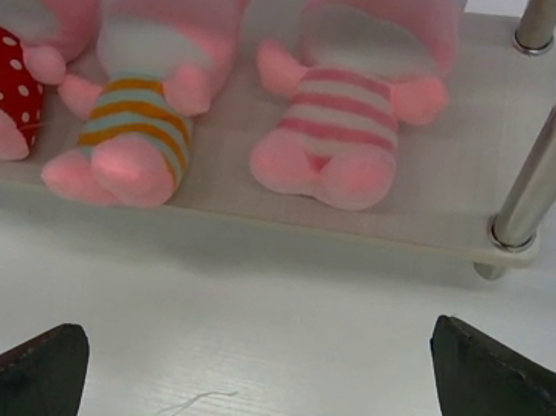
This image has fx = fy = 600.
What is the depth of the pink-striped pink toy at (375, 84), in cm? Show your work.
Actual size ≈ 12.7 cm
Edges: (257, 63), (446, 98)
Size in pixels = √((446 - 257)² + (98 - 63)²) = 192 px
Distance from the camera = focal length × actual size / size in pixels = 600 × 12.7 / 192 = 39.7 cm
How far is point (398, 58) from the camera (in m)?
0.367
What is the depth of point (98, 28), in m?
0.451
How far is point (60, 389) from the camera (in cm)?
13.1
